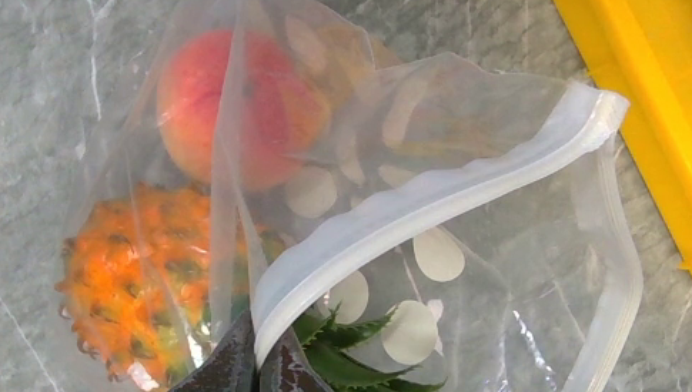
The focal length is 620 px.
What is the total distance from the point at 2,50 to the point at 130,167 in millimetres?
99

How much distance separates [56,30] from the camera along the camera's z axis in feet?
1.12

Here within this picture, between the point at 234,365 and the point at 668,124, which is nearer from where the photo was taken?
the point at 234,365

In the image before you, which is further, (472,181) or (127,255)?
(127,255)

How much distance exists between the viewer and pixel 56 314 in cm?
33.1

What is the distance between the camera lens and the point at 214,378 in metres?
0.10

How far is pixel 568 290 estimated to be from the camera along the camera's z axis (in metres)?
0.37

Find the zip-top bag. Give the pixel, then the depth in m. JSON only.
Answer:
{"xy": [532, 294], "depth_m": 0.371}

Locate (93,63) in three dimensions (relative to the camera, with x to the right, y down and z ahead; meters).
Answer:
(-0.143, -0.075, 0.344)

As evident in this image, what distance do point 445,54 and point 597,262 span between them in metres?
0.15

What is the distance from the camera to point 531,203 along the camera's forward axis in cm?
37.3

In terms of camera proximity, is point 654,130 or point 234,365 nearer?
point 234,365

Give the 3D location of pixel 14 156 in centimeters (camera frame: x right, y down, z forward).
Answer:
(-18.6, -2.3, 33.4)

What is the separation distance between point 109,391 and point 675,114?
33.2 centimetres

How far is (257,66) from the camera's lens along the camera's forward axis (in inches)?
11.71

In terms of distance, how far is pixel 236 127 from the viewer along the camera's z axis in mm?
279

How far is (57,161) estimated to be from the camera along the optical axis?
0.34 metres

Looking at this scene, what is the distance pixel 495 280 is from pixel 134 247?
213mm
